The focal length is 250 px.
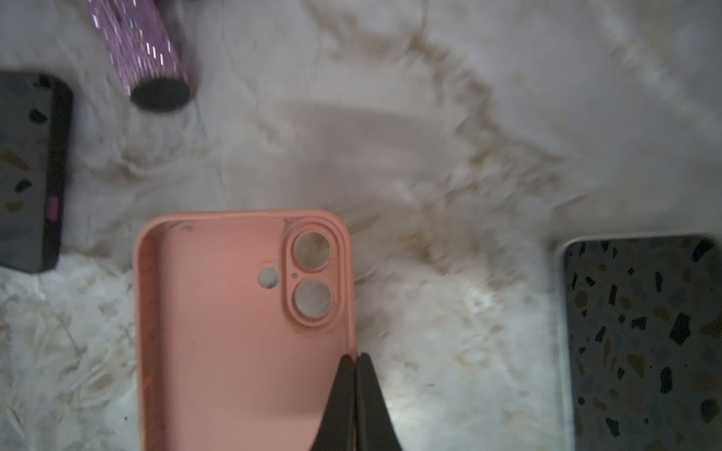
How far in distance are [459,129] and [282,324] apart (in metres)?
0.136

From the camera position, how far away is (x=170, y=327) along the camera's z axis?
0.093m

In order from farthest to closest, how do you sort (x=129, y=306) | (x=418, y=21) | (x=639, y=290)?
(x=129, y=306) → (x=418, y=21) → (x=639, y=290)

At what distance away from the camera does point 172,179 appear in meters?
0.187

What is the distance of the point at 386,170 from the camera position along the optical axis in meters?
0.158

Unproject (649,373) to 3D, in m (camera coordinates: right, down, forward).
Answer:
(0.147, 0.070, 0.126)

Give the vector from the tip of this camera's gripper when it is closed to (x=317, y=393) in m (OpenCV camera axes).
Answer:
(-0.014, 0.010, 0.002)

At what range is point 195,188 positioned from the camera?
18.4 cm

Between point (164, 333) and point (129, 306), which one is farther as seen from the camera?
point (129, 306)

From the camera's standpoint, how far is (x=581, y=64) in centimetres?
13.9

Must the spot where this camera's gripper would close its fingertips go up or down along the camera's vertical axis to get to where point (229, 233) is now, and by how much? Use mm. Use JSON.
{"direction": "up", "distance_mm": 47}

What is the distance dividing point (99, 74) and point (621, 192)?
1.192 ft

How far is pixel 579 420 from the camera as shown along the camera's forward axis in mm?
133

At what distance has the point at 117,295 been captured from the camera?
197 mm

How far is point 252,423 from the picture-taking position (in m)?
0.095

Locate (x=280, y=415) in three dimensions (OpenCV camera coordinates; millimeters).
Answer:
(-29, 68, 96)

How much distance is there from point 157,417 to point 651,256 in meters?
0.227

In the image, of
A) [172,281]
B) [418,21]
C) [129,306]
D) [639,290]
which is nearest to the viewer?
[172,281]

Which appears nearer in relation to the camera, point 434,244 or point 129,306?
point 434,244

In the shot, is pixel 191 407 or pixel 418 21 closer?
pixel 191 407

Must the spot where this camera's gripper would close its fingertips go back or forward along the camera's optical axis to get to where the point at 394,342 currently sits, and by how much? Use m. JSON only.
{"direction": "forward", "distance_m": 0.063}

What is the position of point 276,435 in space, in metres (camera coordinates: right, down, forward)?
(-0.030, 0.075, 0.096)

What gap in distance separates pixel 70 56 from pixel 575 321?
39.4cm

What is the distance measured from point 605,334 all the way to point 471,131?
122 millimetres

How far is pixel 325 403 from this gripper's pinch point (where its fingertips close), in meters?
0.017

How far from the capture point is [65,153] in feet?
0.672

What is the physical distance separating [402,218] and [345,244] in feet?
0.240
